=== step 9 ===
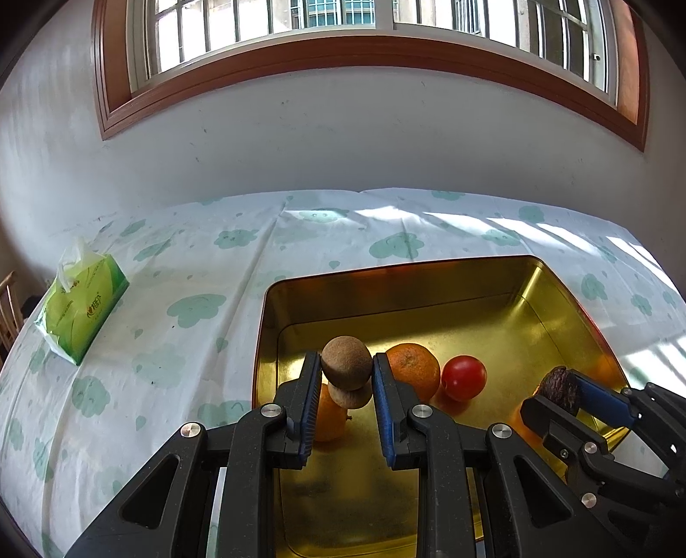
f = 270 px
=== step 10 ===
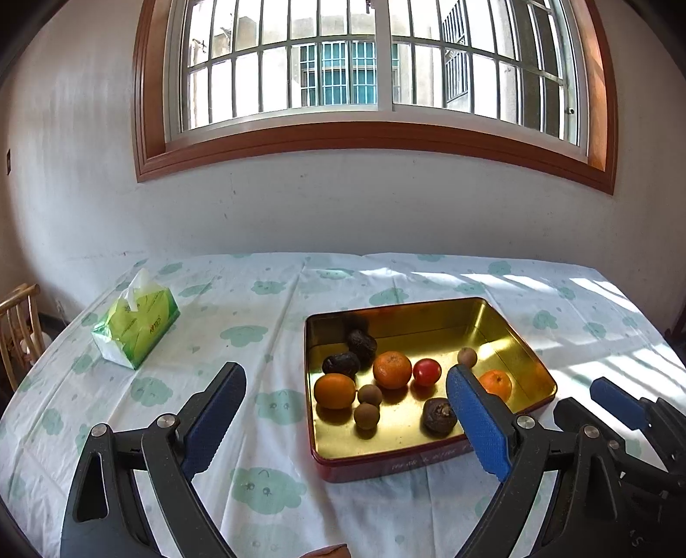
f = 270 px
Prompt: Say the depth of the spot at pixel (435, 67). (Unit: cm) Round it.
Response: 61

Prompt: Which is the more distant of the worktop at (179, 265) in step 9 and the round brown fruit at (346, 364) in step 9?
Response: worktop

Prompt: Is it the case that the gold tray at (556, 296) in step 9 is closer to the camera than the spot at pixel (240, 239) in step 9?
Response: yes

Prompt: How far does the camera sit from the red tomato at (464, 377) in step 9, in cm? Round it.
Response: 15

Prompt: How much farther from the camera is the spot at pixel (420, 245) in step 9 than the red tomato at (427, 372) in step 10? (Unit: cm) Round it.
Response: 4

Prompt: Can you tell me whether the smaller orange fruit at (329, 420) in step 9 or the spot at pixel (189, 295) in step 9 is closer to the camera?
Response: smaller orange fruit at (329, 420) in step 9

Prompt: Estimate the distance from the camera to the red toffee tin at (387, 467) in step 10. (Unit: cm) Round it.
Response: 17

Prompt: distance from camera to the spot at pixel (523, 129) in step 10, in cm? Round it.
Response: 56

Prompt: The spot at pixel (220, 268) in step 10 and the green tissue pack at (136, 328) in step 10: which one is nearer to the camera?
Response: green tissue pack at (136, 328) in step 10

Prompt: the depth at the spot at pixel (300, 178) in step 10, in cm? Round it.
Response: 62

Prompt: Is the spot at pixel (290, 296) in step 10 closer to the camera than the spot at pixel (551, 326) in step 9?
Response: no

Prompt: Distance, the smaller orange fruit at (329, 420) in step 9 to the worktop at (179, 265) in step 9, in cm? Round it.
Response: 27

